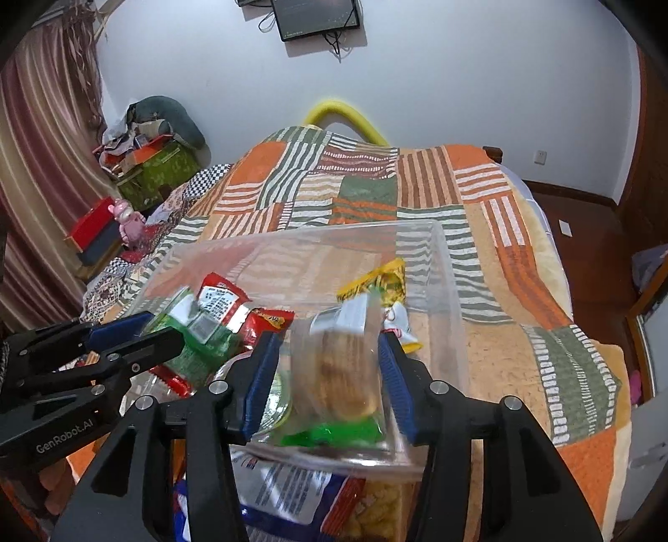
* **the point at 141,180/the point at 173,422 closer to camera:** the point at 173,422
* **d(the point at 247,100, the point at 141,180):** 79.0 cm
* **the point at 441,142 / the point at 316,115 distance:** 71.1 cm
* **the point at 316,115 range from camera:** 121.0 cm
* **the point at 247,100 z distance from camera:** 118.6 cm
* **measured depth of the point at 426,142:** 122.7 cm
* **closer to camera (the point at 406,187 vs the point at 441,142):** the point at 406,187
